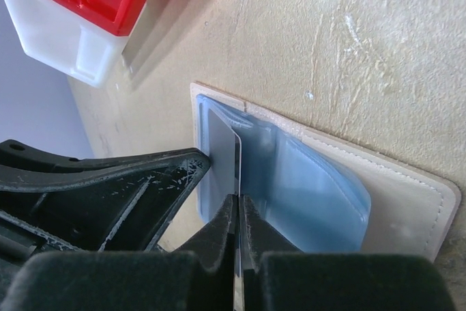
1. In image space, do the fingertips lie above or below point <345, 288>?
above
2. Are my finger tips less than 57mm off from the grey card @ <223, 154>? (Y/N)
Y
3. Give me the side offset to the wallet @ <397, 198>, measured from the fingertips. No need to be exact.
right by 6cm
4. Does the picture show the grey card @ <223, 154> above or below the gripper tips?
above
